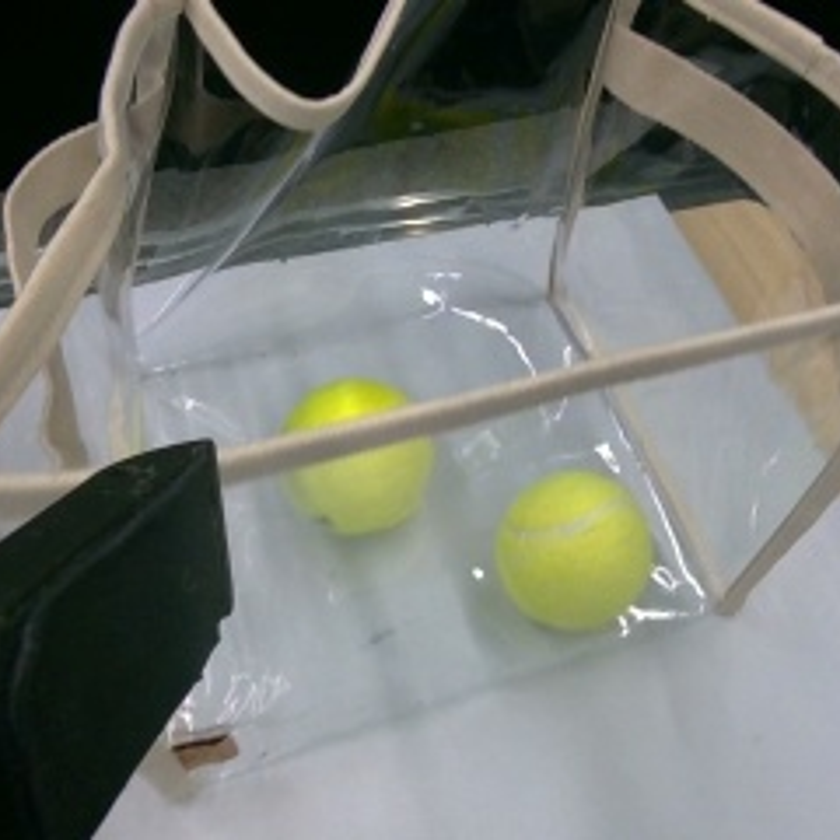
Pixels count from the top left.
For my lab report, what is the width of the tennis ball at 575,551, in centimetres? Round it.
It's about 6 centimetres across.

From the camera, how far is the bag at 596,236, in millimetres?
About 479 millimetres from the camera.

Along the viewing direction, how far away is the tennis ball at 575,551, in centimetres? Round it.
The tennis ball at 575,551 sits about 30 centimetres away.

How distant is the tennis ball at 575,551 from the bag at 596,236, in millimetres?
Just about 249 millimetres.

